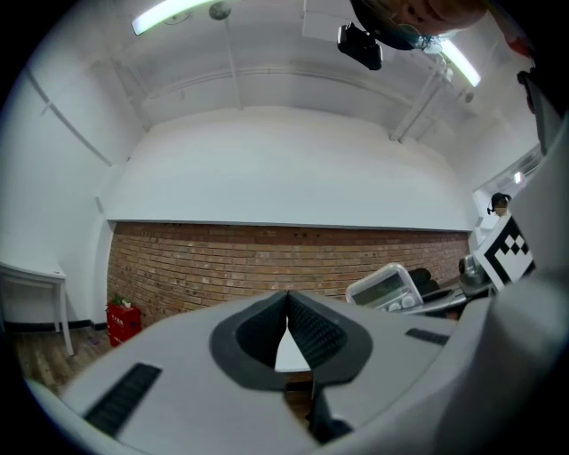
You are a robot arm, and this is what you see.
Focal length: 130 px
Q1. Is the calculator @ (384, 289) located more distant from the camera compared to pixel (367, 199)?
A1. No.

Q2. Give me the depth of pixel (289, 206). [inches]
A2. I'd estimate 39.4 in.

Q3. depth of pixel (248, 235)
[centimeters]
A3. 106.4 cm.

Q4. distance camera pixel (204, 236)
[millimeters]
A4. Around 1042 mm.

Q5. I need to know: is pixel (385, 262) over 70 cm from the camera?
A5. Yes.

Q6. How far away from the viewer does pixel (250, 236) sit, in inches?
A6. Roughly 41.8 in.

